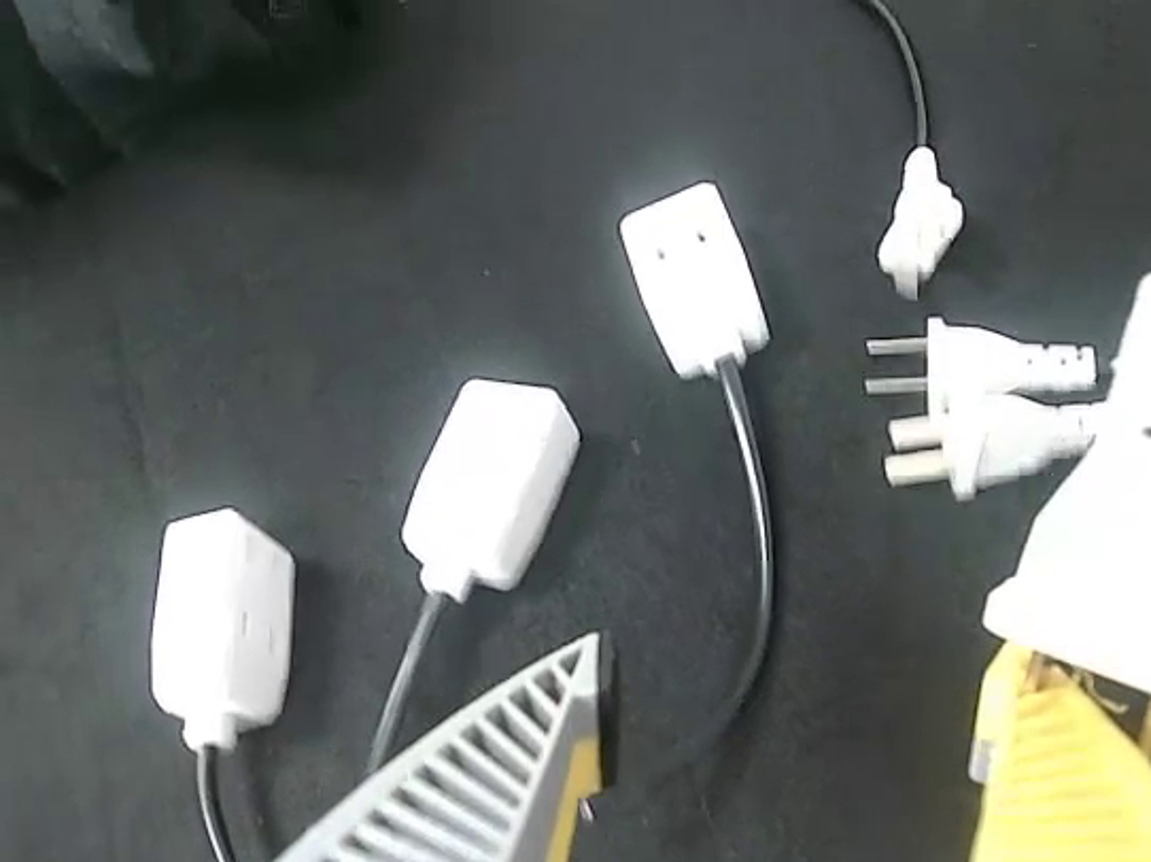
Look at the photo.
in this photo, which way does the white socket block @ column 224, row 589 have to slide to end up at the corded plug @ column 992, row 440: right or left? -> right
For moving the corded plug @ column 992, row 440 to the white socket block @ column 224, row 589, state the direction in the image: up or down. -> down
